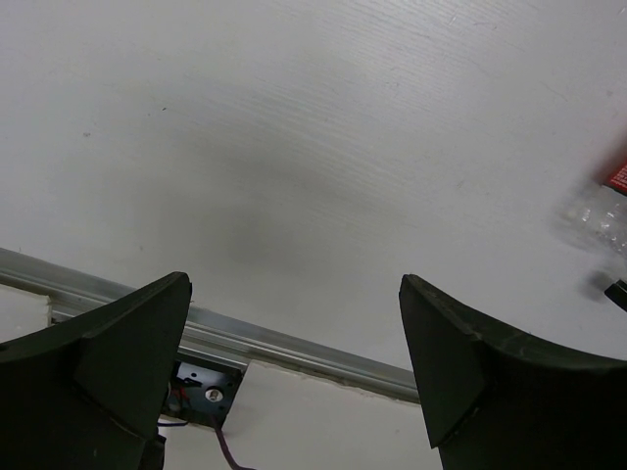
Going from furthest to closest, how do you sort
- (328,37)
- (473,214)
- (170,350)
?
(473,214) > (328,37) > (170,350)

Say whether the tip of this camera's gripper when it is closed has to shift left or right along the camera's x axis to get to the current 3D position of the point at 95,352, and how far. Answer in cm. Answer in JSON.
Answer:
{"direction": "left", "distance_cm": 4.2}

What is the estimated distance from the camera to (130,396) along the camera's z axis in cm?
10.2

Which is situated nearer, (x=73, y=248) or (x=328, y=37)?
(x=328, y=37)

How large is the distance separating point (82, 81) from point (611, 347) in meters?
0.543

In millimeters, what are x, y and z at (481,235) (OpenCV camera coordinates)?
(154, -3, 336)

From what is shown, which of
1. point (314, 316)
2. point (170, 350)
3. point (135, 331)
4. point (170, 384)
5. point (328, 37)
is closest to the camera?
point (135, 331)

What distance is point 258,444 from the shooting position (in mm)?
462

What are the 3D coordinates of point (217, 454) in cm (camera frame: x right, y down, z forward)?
(-10.9, 26.9, 47.4)

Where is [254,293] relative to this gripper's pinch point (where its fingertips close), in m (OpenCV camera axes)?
(-0.044, 0.035, 0.218)

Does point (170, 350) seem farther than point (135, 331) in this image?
Yes

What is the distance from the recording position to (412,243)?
0.340 m

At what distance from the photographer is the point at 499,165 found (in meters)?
0.307

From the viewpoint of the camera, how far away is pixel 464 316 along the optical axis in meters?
0.098

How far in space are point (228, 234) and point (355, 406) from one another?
246mm

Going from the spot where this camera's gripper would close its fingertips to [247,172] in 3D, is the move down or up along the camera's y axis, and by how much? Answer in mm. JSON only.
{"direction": "up", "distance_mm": 70}

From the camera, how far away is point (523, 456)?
0.222 feet

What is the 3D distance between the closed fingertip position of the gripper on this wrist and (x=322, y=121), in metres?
0.180

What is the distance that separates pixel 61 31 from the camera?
26.8 centimetres

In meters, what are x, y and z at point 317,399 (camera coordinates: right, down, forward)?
(0.013, 0.178, 0.425)

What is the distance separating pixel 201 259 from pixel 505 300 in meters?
0.290

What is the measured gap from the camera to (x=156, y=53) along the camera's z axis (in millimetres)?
273

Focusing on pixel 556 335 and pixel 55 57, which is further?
pixel 556 335

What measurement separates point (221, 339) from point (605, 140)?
0.381 m

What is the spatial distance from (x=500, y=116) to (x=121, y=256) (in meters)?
0.340

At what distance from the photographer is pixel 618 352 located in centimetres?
39.6

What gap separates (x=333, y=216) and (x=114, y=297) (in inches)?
9.00
